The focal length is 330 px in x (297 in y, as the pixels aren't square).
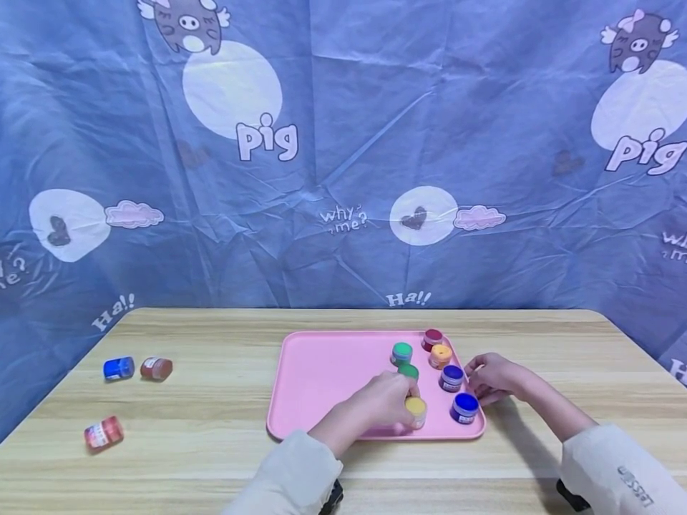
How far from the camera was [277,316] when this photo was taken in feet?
2.26

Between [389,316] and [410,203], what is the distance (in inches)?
10.37

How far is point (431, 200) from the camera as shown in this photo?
603 millimetres

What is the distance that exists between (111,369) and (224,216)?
1.052 feet

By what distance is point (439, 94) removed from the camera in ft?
1.65

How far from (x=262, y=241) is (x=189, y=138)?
0.22 metres

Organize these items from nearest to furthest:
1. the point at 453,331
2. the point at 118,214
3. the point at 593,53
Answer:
the point at 593,53
the point at 118,214
the point at 453,331

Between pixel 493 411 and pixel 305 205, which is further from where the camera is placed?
pixel 305 205

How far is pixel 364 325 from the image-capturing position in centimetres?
66.0

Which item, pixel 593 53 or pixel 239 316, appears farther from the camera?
pixel 239 316

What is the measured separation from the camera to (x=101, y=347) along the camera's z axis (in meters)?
0.59

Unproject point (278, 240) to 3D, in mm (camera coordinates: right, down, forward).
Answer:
(-123, -35, 632)

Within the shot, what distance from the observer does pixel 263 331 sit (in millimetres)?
637

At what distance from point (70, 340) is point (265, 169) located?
0.45m

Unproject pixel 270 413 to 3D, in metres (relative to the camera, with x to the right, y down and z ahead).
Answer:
(-0.103, 0.246, 0.469)

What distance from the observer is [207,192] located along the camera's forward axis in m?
0.56

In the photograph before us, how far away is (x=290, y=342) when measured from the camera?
1.951 ft

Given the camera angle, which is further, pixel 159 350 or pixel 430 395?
pixel 159 350

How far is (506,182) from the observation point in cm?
57.6

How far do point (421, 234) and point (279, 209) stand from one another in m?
0.27

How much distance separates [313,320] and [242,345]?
0.488 feet

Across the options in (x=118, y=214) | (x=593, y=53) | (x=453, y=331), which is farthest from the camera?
(x=453, y=331)

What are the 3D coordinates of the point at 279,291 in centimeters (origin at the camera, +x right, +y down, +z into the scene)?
(-13.4, 7.9, 69.4)
